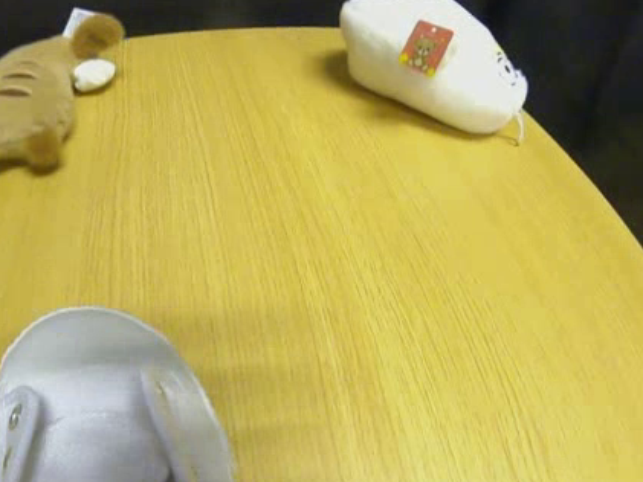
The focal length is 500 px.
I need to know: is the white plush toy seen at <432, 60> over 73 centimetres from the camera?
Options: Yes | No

No

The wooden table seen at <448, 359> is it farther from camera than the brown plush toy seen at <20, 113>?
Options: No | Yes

No

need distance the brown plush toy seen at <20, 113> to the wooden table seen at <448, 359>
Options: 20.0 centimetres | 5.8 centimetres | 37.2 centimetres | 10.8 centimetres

37.2 centimetres

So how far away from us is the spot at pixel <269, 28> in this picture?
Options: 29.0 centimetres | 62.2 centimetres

62.2 centimetres

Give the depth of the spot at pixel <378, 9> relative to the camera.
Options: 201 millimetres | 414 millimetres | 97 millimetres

414 millimetres

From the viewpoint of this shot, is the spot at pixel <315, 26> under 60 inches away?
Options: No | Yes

Yes

